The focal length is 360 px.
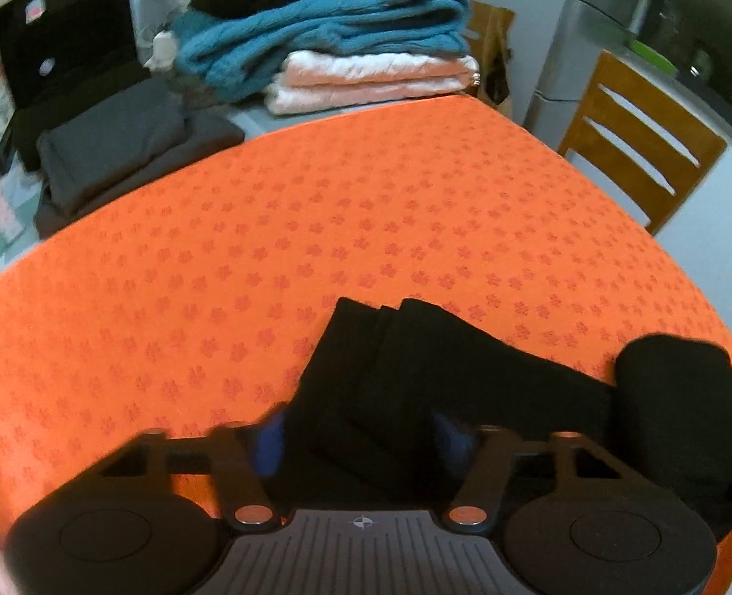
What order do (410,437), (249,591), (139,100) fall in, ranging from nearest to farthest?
(249,591), (410,437), (139,100)

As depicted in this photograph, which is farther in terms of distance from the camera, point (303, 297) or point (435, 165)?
point (435, 165)

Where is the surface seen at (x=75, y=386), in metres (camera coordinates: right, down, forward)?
(-0.174, 0.049, 0.161)

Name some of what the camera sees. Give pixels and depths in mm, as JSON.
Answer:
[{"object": "wooden chair", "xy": [645, 145], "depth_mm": 690}, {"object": "black garment", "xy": [465, 374], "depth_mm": 176}, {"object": "orange patterned tablecloth", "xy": [319, 203], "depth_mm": 268}]

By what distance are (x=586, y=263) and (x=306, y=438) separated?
0.26 meters

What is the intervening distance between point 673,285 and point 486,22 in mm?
818

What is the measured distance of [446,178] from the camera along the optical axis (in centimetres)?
31.1

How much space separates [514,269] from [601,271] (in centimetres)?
9.5

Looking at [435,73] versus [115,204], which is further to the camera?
[435,73]

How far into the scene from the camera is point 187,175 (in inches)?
11.01

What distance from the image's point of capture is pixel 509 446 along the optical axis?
8.4 centimetres

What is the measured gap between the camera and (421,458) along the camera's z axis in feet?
0.49

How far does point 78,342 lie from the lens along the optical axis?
178 mm

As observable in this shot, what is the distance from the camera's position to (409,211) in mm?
273

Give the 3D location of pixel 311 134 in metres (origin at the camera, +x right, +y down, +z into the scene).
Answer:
(-0.052, -0.160, 0.329)

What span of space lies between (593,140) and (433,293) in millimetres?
943

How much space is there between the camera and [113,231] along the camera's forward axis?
0.769 feet

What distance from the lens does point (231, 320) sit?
20.1cm
